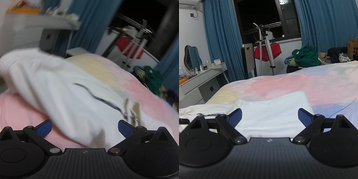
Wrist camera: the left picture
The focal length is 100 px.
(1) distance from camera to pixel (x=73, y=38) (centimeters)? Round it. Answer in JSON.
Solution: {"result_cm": 174}
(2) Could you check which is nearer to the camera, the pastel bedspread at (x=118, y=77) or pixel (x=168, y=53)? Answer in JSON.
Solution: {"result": "pastel bedspread at (x=118, y=77)"}
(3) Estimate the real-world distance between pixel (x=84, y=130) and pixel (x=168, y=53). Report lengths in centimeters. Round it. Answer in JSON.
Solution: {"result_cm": 181}
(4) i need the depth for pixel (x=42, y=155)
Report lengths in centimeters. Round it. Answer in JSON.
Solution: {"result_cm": 5}
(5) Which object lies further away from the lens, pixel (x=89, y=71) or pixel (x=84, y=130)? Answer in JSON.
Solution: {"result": "pixel (x=89, y=71)"}
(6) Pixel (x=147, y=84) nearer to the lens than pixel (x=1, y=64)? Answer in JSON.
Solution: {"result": false}
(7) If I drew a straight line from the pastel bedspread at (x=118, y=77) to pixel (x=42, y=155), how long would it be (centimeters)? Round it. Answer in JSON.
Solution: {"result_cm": 51}
